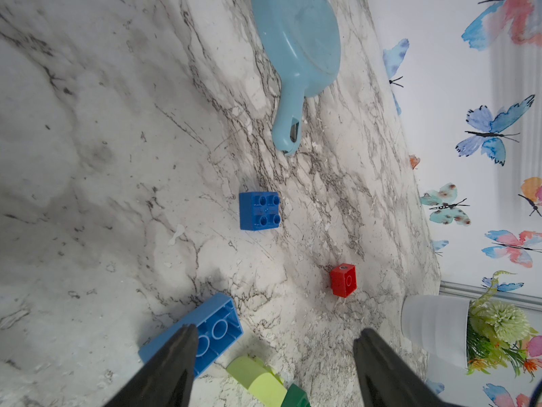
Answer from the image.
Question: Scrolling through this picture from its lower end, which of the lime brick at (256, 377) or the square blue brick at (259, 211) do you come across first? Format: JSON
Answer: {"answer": "the lime brick"}

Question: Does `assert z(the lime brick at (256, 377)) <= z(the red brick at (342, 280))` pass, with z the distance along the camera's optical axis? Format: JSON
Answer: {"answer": "yes"}

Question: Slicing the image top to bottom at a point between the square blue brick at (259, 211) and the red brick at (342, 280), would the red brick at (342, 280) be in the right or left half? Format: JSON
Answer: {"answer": "right"}

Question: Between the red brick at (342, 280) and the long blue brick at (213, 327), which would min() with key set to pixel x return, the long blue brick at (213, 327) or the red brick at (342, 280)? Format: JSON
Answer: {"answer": "the long blue brick"}

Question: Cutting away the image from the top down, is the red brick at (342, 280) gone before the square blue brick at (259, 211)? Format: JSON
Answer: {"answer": "no"}

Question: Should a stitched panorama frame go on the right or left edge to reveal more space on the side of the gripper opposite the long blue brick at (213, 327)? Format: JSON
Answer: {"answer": "right"}

